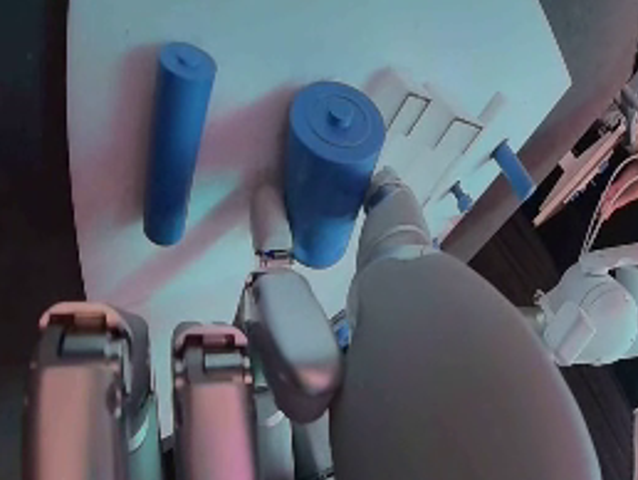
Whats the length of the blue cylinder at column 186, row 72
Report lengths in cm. 4.9
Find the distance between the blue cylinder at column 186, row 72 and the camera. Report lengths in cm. 6.5
